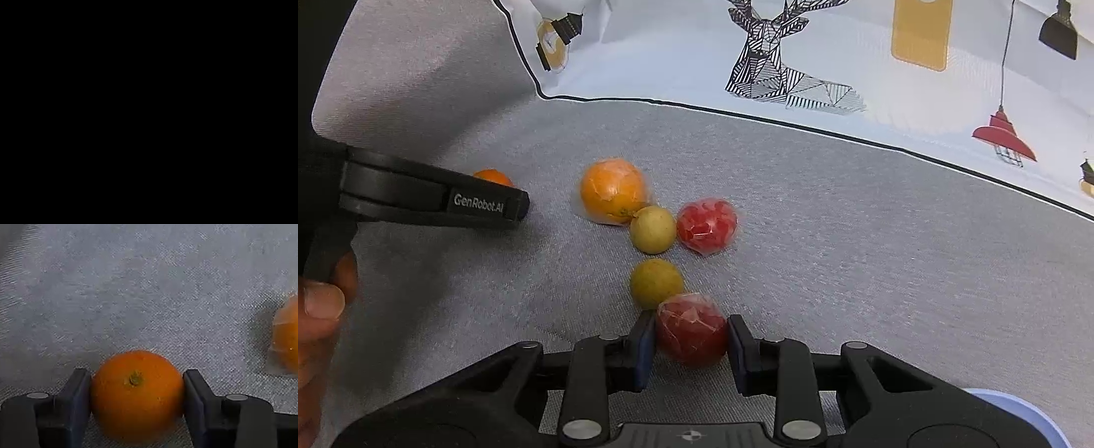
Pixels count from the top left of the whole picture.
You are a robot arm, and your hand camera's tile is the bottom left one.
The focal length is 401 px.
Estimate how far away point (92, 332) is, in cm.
20.9
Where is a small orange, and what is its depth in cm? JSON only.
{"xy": [136, 397], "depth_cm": 13.5}
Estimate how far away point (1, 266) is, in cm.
21.1
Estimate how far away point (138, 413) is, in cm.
13.3
